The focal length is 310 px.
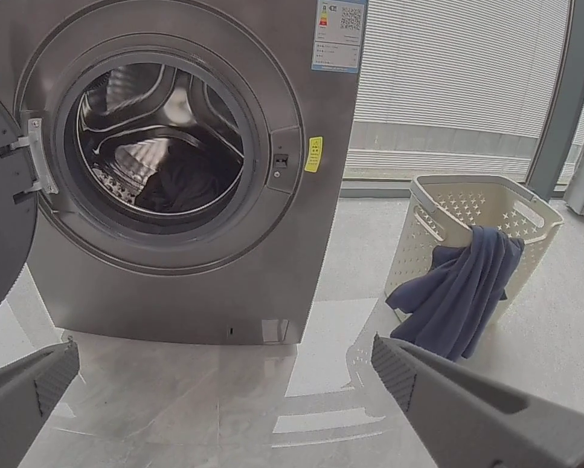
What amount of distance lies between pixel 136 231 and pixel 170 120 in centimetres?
26.9

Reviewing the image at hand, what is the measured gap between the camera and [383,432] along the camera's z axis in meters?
0.607

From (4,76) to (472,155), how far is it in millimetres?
1839

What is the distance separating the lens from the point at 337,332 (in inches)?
31.75

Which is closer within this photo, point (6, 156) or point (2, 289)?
point (6, 156)

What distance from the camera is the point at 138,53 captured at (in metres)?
0.328

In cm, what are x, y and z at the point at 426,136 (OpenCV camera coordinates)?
(63.9, -43.1, 140.3)

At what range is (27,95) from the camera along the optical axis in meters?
0.323

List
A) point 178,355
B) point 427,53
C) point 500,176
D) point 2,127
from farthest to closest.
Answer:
point 427,53
point 500,176
point 178,355
point 2,127

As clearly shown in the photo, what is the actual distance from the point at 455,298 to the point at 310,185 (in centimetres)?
39.4

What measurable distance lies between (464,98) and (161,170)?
139.5 centimetres

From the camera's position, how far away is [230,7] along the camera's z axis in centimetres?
31.7

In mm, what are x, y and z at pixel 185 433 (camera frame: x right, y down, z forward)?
(-185, 394, 539)

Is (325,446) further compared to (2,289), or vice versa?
(325,446)

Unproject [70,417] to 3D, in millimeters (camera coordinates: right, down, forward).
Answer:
(-415, 390, 489)

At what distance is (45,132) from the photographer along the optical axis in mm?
363

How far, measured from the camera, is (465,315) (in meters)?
0.626

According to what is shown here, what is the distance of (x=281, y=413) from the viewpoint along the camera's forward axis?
613mm

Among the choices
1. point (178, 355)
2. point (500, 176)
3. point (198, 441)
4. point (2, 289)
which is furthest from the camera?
point (500, 176)

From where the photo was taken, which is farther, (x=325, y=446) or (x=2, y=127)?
(x=325, y=446)

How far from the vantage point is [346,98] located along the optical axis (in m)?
0.416

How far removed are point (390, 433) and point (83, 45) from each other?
2.858 ft

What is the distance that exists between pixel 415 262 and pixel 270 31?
0.623 m
